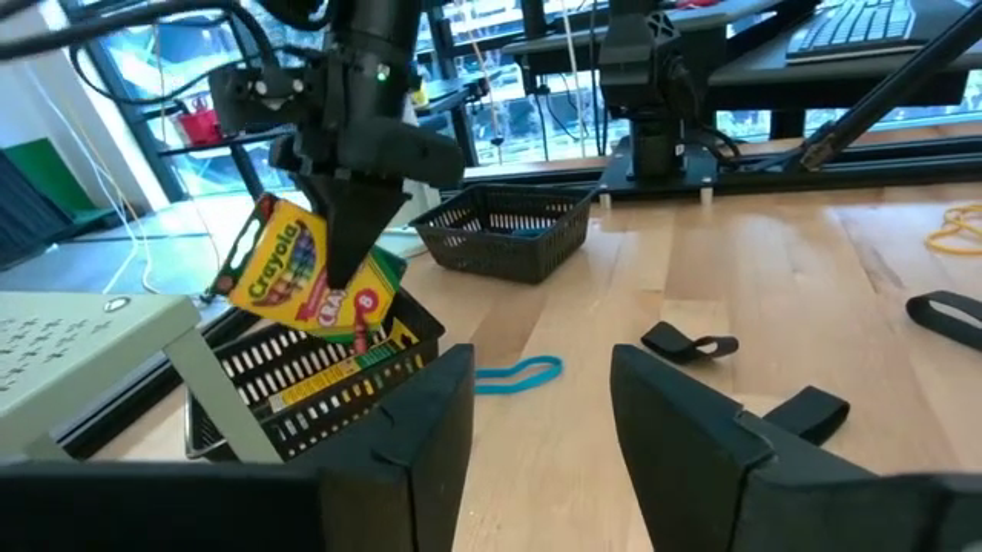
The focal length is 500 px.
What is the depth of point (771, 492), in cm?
5.4
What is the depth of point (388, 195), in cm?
31.1
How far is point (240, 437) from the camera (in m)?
0.21
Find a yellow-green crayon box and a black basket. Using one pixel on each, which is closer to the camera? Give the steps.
Yellow-green crayon box: at (273, 284), depth: about 30.6 cm
Black basket: at (507, 216), depth: about 54.6 cm
Compare the depths: 30.6 < 54.6
Closer to the camera: yellow-green crayon box
